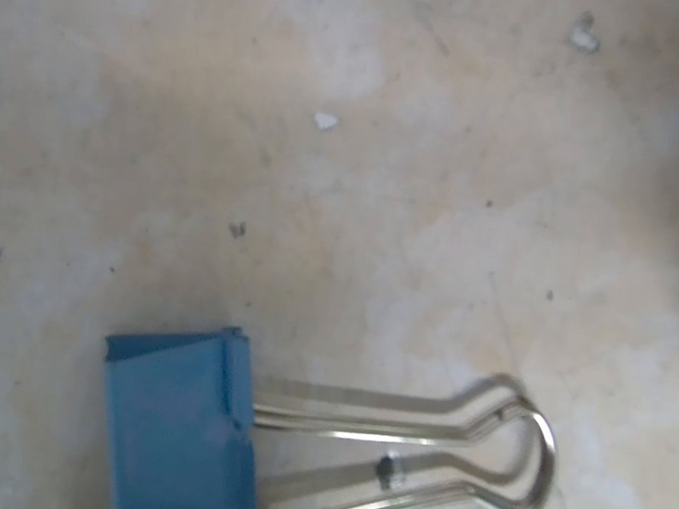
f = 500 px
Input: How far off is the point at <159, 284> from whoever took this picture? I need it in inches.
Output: I'd say 3.5 inches.
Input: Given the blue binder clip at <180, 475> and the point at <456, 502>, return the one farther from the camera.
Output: the point at <456, 502>
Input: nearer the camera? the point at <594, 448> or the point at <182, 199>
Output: The point at <182, 199> is nearer the lens.
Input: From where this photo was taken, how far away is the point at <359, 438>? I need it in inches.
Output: I'd say 3.9 inches.
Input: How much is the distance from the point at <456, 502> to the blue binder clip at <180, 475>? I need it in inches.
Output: Somewhere around 2.2 inches.
